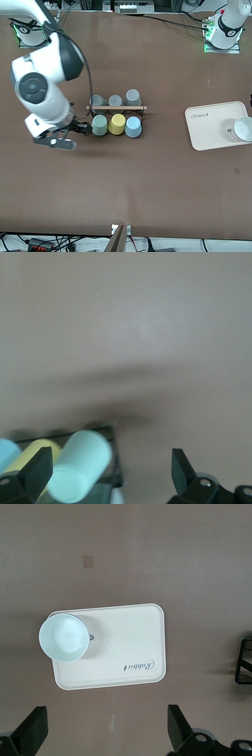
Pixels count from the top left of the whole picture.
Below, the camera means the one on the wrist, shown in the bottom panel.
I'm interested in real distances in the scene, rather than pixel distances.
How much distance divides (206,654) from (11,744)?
553 millimetres

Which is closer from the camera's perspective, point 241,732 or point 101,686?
point 101,686

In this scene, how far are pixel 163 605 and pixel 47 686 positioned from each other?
1.288 feet

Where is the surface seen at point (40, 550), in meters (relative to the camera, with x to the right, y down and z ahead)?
(-0.210, -0.195, 0.494)

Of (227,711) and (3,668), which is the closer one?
(3,668)

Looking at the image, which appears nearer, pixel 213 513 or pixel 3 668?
pixel 213 513

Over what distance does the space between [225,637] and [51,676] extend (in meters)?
0.49

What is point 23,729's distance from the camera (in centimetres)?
11.6

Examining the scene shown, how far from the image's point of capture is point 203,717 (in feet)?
2.01

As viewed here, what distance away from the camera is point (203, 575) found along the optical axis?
0.53m

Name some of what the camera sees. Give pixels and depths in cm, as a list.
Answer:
- bowl [63,637]: 52.3 cm
- tray [125,640]: 55.0 cm

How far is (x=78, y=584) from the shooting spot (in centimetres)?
51.5

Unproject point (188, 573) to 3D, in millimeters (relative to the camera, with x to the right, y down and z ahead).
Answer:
(160, -147, 527)

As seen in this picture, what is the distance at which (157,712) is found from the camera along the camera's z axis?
600mm

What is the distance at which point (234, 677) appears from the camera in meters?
0.59

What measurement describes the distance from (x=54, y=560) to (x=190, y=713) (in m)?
0.57

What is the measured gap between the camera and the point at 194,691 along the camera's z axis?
594 millimetres

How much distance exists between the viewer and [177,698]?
1.952 feet
